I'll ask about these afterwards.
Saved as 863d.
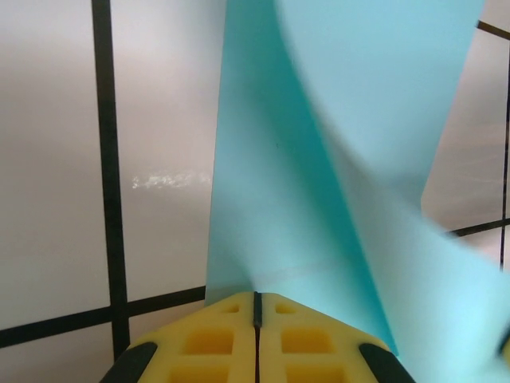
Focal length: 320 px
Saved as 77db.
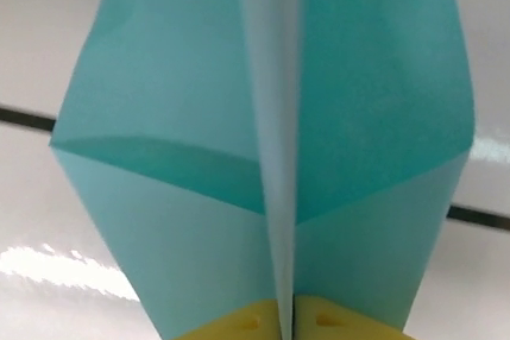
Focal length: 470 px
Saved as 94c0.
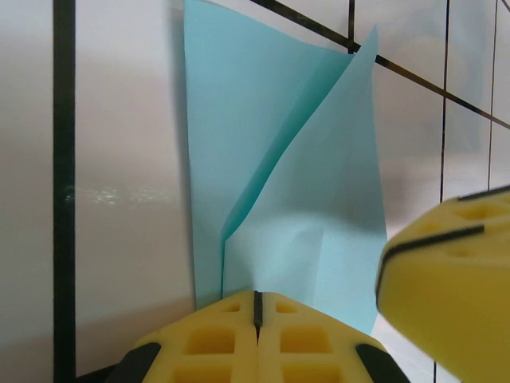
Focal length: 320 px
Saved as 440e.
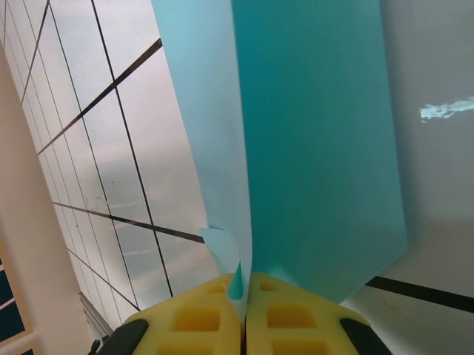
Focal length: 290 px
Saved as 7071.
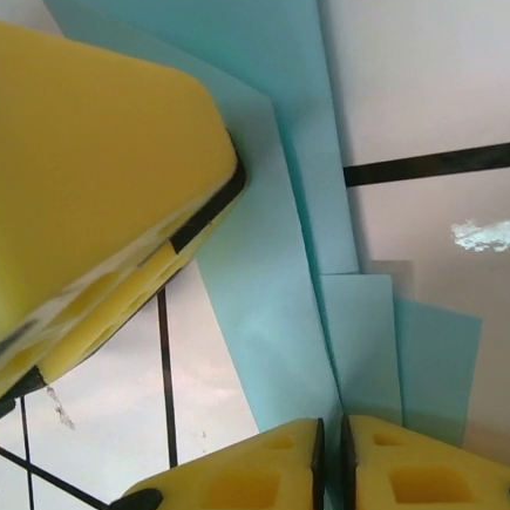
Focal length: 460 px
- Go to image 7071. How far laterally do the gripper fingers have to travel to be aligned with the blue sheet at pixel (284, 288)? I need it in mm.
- Left by 11 mm.
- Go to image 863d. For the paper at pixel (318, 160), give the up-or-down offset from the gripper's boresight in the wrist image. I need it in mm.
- Up by 36 mm.
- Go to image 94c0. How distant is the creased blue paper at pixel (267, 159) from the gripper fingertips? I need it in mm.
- 45 mm.
